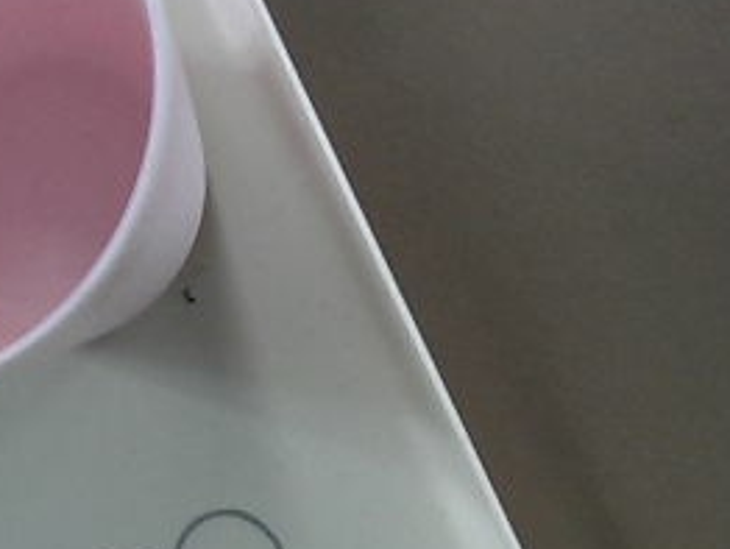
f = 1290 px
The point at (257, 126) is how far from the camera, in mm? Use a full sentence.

The distance from the camera to the point at (257, 126) is 236 millimeters.

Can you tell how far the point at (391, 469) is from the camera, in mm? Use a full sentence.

The z-distance from the camera to the point at (391, 469) is 230 millimeters.

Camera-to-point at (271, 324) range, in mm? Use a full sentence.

The distance between the lens and the point at (271, 324) is 233 millimeters.

